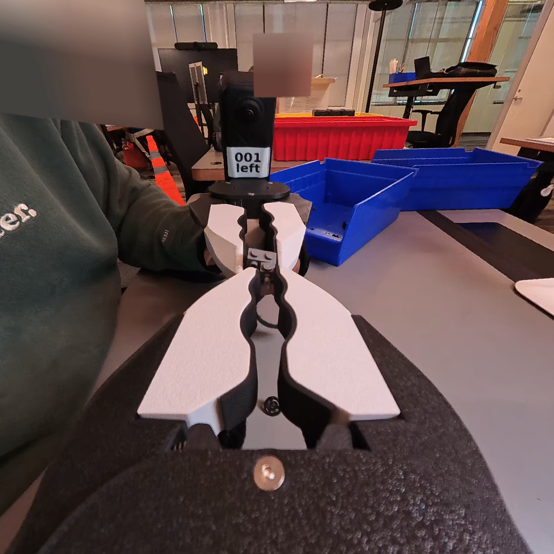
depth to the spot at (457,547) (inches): 1.6
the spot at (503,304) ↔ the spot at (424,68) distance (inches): 148.9
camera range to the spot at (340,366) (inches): 2.9
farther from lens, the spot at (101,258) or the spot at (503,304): spot at (503,304)
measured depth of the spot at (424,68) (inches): 120.0
